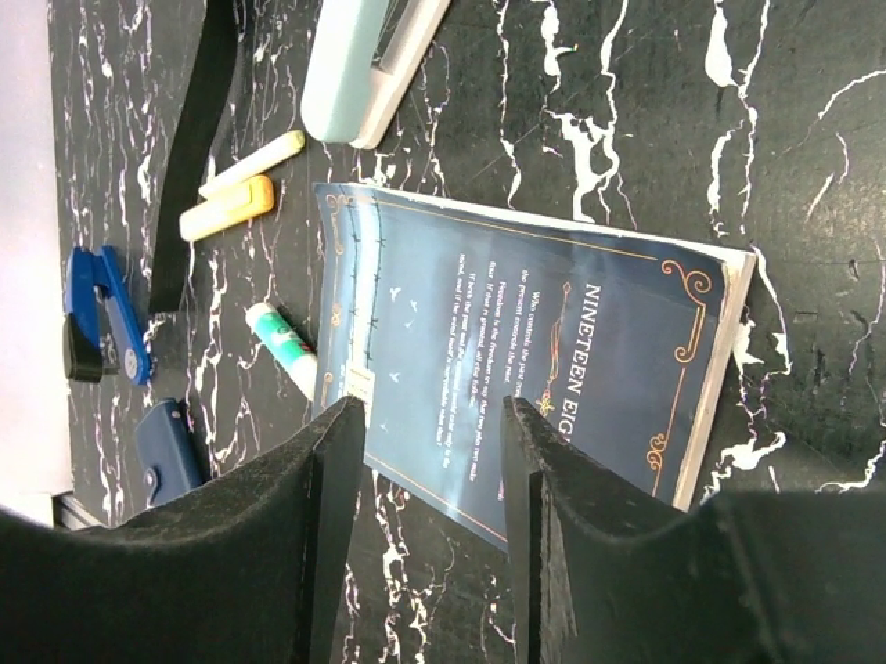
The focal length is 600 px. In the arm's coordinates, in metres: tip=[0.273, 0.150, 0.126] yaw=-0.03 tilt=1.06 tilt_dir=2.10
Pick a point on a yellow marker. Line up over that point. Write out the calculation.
Yellow marker: at (245, 199)
Going straight down, the gripper lands at: (612, 379)
Offset right in the image ≈ -0.261 m
Offset up in the image ≈ 0.099 m
Image right, in the arm's axes = (cos(yaw), sin(yaw)) = (cos(-0.03), sin(-0.03)) = (1.000, -0.030)
Image up, in the arm's axes = (-sin(yaw), cos(yaw)) = (0.030, 1.000)
Move = offset right × image right + offset up × image up = -0.261 × (1.000, -0.030) + 0.099 × (0.030, 1.000) = (-0.258, 0.107) m
Target = tip + move = (0.273, 0.150) + (-0.258, 0.107) = (0.015, 0.257) m
Length of the move = √((-0.258)² + 0.107²) = 0.279 m
Lined up before moving (within 0.02 m)? 0.279 ≥ 0.02, so no
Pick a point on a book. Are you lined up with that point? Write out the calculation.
Book: at (490, 303)
Going straight down, the gripper lands at: (612, 379)
Offset right in the image ≈ -0.054 m
Offset up in the image ≈ 0.028 m
Image right, in the arm's axes = (cos(yaw), sin(yaw)) = (cos(-0.03), sin(-0.03)) = (1.000, -0.030)
Image up, in the arm's axes = (-sin(yaw), cos(yaw)) = (0.030, 1.000)
Move = offset right × image right + offset up × image up = -0.054 × (1.000, -0.030) + 0.028 × (0.030, 1.000) = (-0.053, 0.030) m
Target = tip + move = (0.273, 0.150) + (-0.053, 0.030) = (0.220, 0.180) m
Length of the move = √((-0.053)² + 0.030²) = 0.061 m
Lined up (within 0.02 m)? 0.061 ≥ 0.02, so no
